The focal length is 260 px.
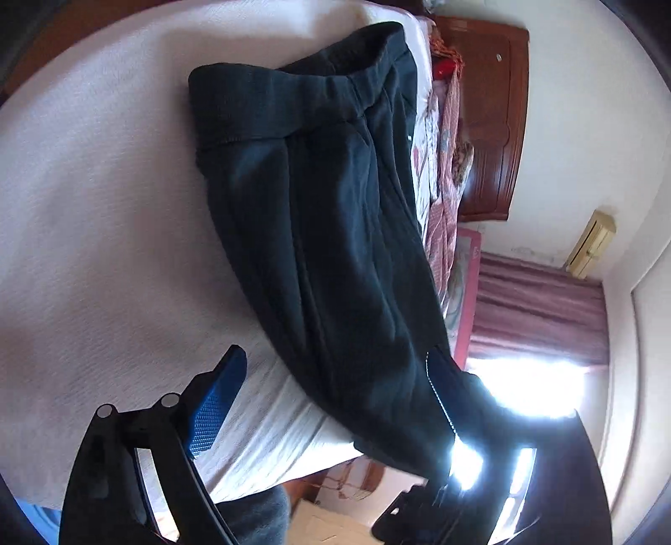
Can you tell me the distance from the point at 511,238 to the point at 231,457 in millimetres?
2737

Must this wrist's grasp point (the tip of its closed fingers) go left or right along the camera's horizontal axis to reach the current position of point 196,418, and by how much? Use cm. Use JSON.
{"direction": "left", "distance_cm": 4.3}

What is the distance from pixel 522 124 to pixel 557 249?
4.677 ft

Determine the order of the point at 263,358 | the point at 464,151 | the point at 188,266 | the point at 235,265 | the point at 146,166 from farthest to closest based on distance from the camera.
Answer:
the point at 464,151
the point at 263,358
the point at 235,265
the point at 188,266
the point at 146,166

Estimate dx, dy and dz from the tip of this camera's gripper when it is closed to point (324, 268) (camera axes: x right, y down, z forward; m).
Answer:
(-0.006, -0.043, 0.022)

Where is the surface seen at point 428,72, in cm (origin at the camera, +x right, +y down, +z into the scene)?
(35.0, -79.3, 68.7)

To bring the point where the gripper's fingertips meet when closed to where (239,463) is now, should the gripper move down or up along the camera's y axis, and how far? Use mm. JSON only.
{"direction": "down", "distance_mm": 109}

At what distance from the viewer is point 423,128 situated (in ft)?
2.271

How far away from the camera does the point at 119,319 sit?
0.244ft

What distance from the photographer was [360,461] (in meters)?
1.761

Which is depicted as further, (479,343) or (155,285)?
(479,343)

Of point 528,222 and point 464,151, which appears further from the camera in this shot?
point 528,222

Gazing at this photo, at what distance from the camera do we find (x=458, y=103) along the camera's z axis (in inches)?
37.17

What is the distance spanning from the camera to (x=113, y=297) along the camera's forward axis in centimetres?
7.1

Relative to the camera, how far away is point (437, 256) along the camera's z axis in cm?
108.8

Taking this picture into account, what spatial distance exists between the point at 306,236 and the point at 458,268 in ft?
6.573

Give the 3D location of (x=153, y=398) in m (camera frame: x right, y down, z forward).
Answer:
(-0.087, 0.055, 0.091)

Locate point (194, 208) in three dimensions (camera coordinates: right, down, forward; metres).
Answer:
(-0.064, -0.033, 0.101)

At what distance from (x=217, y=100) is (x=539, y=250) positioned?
292.4 centimetres

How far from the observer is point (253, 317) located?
0.155m

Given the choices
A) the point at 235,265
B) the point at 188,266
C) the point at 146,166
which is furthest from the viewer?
the point at 235,265

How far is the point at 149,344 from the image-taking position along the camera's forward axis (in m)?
0.089

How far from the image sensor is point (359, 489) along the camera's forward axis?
1626 millimetres

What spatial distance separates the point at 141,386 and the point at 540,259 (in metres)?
3.083

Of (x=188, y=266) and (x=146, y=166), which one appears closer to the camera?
(x=146, y=166)

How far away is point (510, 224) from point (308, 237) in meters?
2.539

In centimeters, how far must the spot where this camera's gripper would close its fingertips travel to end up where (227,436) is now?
10.4
